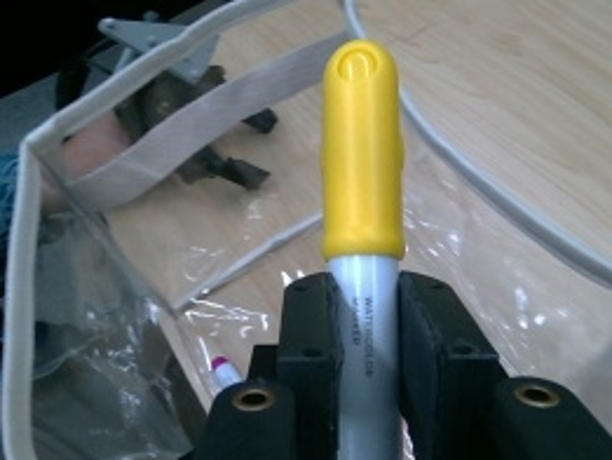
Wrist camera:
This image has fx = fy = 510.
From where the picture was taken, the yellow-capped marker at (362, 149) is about 0.115 m away.
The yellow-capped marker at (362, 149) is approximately 0.020 m in width.
